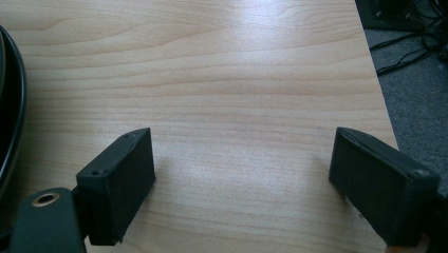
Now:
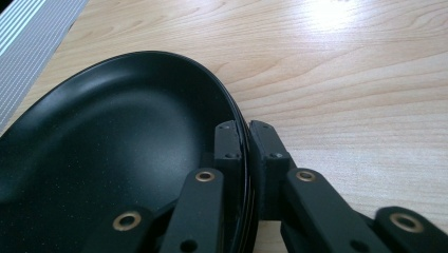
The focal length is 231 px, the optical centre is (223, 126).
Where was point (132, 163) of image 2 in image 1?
out of view
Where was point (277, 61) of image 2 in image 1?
[132, 27]
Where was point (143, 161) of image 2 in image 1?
out of view
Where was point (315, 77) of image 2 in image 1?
[169, 52]
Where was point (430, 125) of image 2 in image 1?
[271, 121]
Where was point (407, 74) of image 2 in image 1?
[264, 63]
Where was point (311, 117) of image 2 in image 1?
[148, 98]
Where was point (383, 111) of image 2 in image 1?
[229, 100]
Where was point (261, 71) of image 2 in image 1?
[108, 35]
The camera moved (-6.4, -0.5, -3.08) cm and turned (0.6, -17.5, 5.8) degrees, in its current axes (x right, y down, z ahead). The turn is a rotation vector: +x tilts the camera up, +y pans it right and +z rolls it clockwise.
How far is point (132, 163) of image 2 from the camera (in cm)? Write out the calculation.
In image 1: out of view, so can't triangulate
Depth ≈ 17.0 cm
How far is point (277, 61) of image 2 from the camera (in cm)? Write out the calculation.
In image 1: (132, 27)
Lens distortion: small
With the camera's turn undone = (132, 27) rotated by (-0.6, 17.5, -5.8) degrees = (198, 42)
Shift in x = 198 − 277 = -79 px
Pixels from centre = 198 − 223 = -25 px
Depth = (focal length × move right − pixels from centre × move ahead) / shift = (231 × (-6.4) − (-25) × (-3.08)) / (-79) = (-1478.4 − 77) / (-79) = -1555.4 / (-79) = 19.7 cm
